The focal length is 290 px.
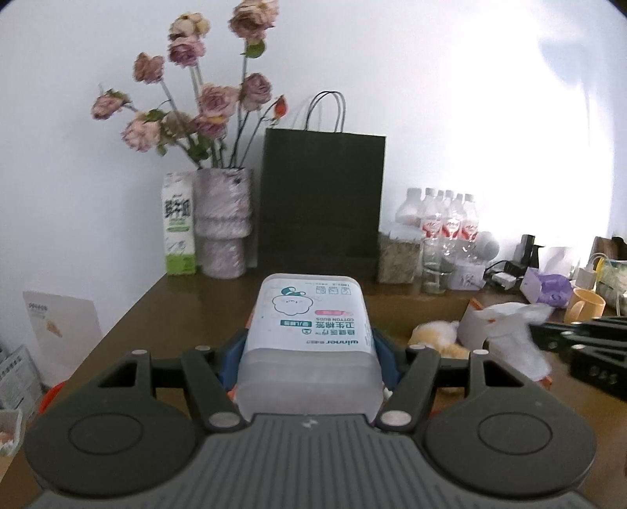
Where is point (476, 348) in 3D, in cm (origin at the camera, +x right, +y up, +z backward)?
(24.8, -13.0, -37.6)

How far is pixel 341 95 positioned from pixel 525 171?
0.606 metres

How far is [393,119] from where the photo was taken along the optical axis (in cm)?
65.0

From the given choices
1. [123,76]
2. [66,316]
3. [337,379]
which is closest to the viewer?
[337,379]

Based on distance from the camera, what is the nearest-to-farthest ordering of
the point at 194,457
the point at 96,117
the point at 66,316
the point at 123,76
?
the point at 194,457, the point at 96,117, the point at 123,76, the point at 66,316

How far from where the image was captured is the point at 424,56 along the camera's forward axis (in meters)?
0.592

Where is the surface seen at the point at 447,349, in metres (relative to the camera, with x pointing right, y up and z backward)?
(0.167, -0.107, -0.321)

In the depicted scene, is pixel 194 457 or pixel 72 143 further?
pixel 72 143

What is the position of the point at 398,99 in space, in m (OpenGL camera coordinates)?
(0.220, 0.410, -0.633)

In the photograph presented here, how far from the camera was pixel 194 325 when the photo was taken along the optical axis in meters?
0.446

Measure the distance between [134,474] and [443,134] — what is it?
2.704ft

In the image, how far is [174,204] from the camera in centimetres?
59.4

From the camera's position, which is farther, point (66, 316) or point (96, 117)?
point (66, 316)

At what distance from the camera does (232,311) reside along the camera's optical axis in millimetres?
501

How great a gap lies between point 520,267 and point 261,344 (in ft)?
2.923

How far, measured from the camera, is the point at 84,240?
0.698 m

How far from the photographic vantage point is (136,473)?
0.119 ft

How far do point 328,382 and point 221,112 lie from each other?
48.9cm

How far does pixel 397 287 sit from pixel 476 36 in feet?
2.573

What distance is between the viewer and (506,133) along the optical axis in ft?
2.165

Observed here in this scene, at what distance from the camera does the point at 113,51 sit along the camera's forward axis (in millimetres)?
527

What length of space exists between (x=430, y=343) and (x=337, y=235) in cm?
34.1

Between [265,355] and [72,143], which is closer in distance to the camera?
[265,355]
